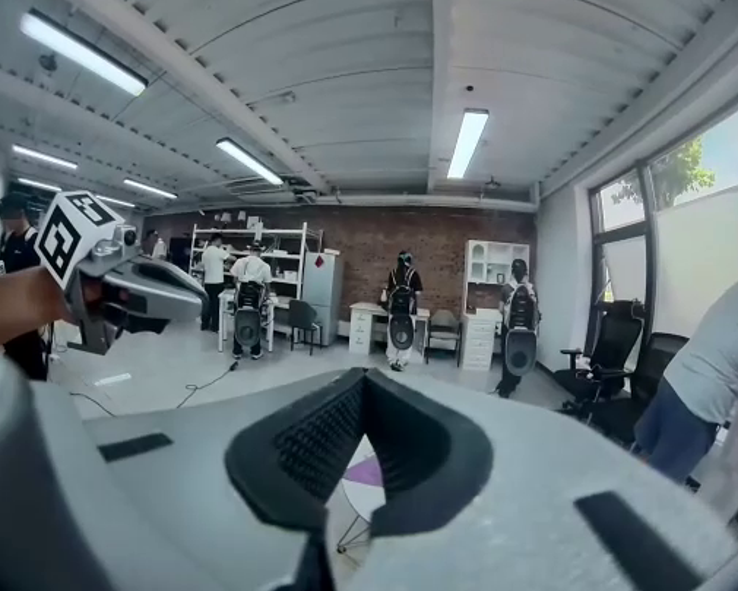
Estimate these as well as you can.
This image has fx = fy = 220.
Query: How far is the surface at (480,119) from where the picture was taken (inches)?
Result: 51.9
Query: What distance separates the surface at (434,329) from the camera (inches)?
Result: 145.6
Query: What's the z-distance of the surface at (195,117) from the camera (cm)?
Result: 170.6
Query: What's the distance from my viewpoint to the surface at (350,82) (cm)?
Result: 141.7
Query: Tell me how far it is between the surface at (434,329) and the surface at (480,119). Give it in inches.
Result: 121.9
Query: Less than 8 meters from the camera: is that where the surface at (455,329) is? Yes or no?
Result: Yes
